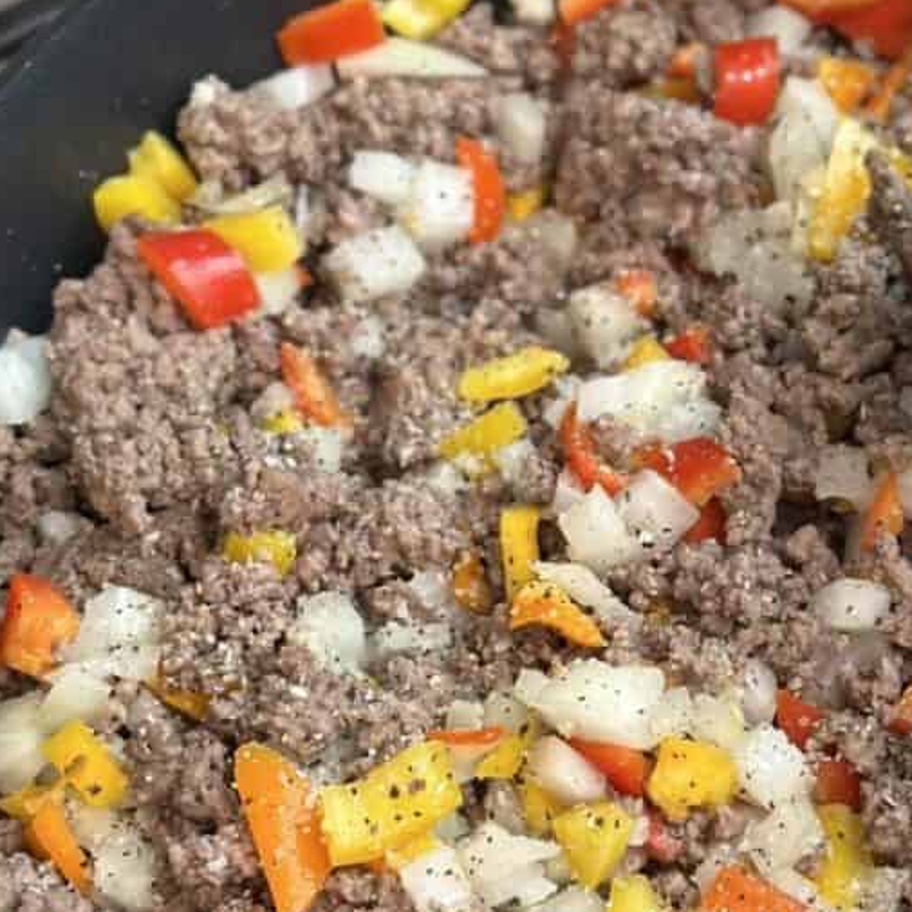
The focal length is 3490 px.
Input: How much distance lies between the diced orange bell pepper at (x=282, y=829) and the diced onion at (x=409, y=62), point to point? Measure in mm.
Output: 150 mm
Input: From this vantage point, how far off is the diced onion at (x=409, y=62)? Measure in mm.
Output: 586 mm
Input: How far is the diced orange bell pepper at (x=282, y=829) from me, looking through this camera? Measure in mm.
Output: 500 mm
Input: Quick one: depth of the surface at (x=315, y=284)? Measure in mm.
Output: 574 mm
